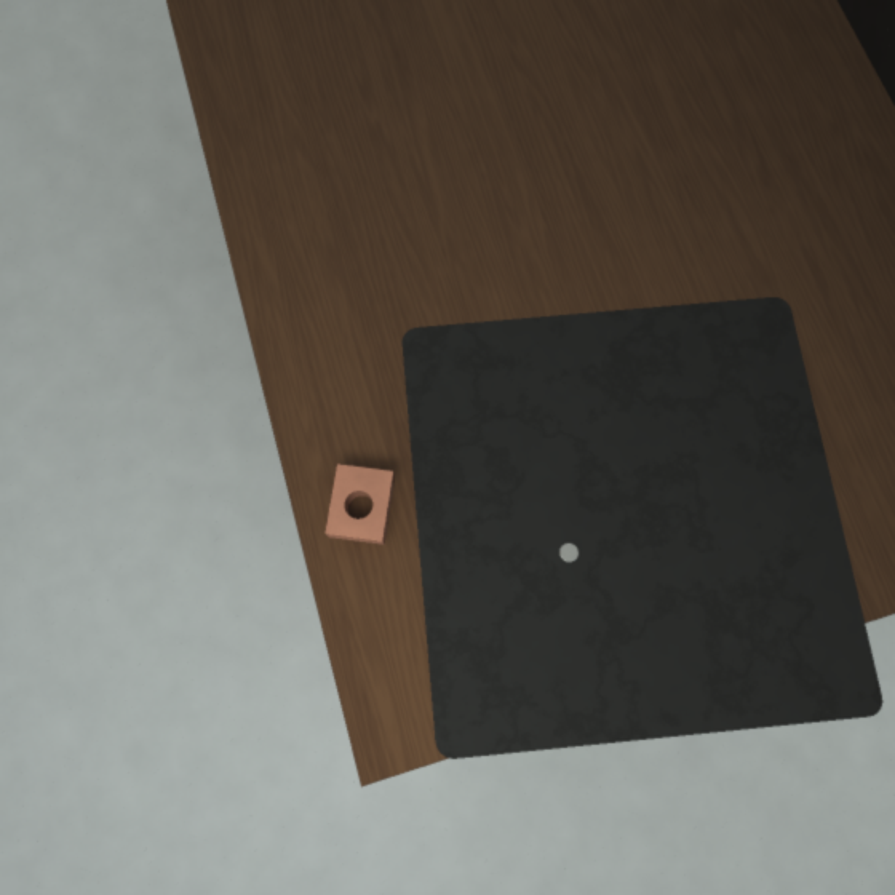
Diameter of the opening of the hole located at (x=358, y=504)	29 mm
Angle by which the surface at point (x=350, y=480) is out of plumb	90°
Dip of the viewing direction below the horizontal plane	75°
